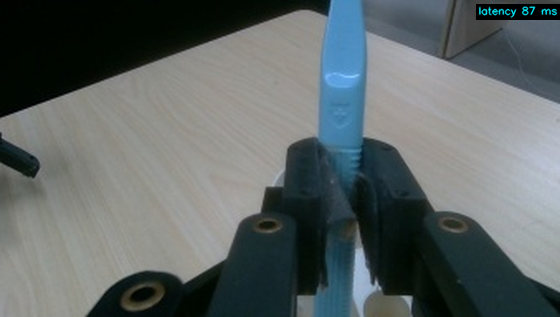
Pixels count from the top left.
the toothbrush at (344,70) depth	8.8 cm.
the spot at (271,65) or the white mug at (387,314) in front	The white mug at (387,314).
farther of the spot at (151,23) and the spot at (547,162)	The spot at (151,23).
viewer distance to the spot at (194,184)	34.7 cm.
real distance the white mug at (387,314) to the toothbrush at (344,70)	10.5 cm.
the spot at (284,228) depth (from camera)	6.9 cm.
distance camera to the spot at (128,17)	54.2 cm.
